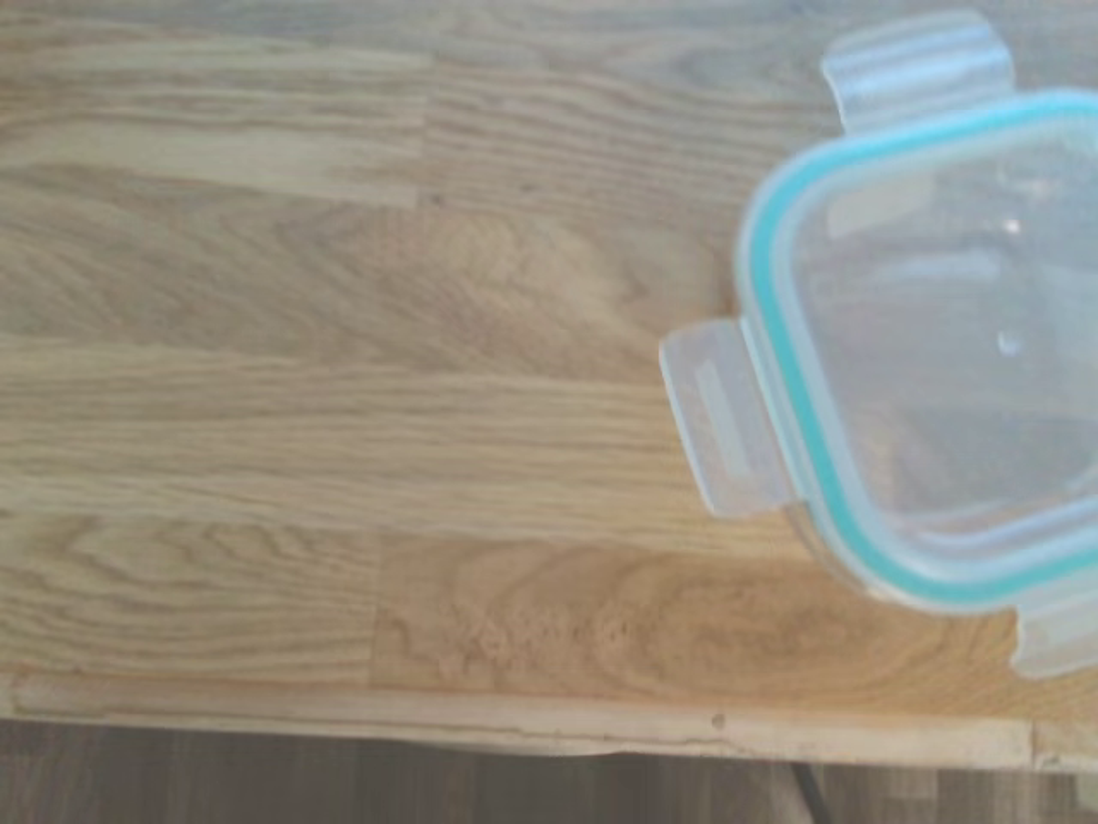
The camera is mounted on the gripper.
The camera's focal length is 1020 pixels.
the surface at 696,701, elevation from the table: 0.0cm
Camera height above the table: 30.2cm
